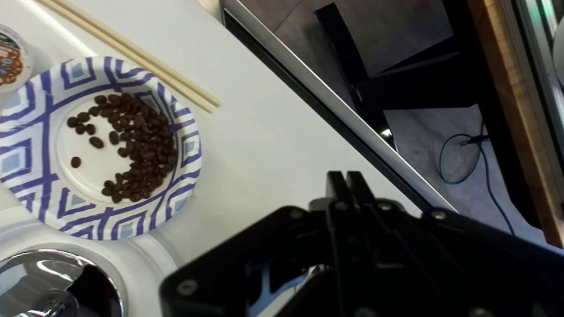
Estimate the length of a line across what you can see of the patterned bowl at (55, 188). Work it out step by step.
True size ≈ 14.9 cm
Edges: (100, 57), (100, 239)
Apparent size = 239 - 57 = 182 px
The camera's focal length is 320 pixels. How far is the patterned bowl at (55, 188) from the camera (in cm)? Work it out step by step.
Depth = focal length · true size / apparent size = 320 · 14.9 / 182 = 26.2 cm
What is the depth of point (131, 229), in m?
0.275
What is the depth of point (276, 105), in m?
0.322
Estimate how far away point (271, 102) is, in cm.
32.1
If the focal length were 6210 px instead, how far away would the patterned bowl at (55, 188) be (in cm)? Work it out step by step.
Depth = focal length · true size / apparent size = 6210 · 14.9 / 182 = 508.4 cm
